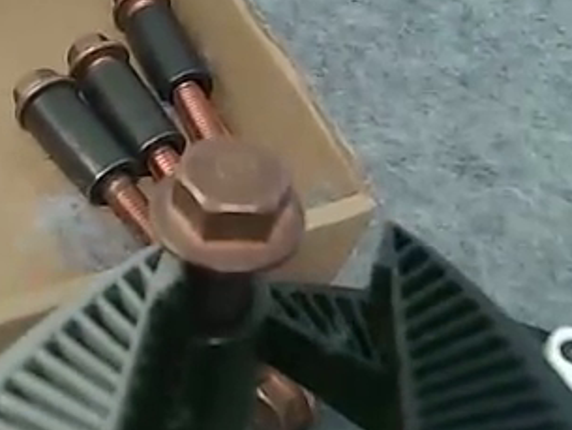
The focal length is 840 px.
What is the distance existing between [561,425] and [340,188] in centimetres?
15.2

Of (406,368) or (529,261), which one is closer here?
(406,368)

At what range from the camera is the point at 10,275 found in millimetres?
230

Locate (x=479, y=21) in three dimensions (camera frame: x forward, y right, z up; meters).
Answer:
(0.354, 0.082, 0.082)

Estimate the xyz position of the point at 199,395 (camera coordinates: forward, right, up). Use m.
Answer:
(0.133, -0.013, -0.028)

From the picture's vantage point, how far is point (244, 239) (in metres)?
0.117

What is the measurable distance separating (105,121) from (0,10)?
0.071 meters

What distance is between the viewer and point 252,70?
0.870 ft

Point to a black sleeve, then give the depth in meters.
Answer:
[216,353], 0.128 meters

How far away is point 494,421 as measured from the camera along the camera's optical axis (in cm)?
9.2

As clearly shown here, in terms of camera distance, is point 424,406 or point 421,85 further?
point 421,85

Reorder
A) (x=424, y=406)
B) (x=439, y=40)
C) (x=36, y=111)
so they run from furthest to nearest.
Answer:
1. (x=439, y=40)
2. (x=36, y=111)
3. (x=424, y=406)

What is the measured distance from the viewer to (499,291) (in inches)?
10.63

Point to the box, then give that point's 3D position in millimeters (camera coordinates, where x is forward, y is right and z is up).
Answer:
(252, 64), at (265, -11, 47)

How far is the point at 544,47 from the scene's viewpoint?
1.158ft

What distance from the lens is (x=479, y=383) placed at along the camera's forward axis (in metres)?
0.098

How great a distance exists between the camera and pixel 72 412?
9.4 centimetres

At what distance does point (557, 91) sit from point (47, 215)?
0.207 m

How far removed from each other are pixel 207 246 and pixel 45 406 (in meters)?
0.031
